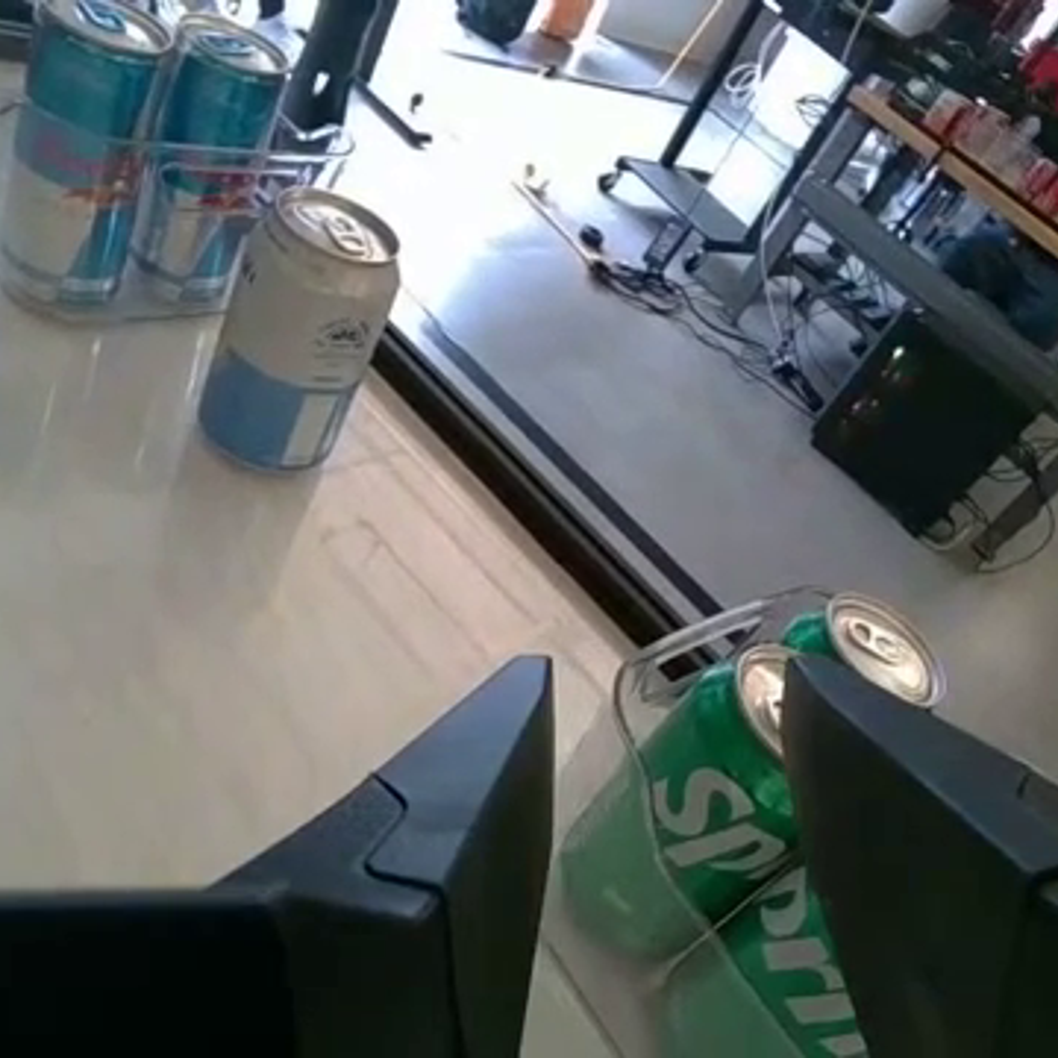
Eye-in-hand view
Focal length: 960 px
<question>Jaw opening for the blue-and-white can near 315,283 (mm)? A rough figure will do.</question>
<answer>63</answer>
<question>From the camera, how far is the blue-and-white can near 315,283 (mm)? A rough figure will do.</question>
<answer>394</answer>
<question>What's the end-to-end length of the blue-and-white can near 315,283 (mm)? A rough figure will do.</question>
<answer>129</answer>
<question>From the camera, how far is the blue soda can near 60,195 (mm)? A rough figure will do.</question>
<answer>432</answer>
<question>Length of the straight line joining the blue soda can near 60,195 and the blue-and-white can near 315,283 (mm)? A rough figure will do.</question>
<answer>143</answer>
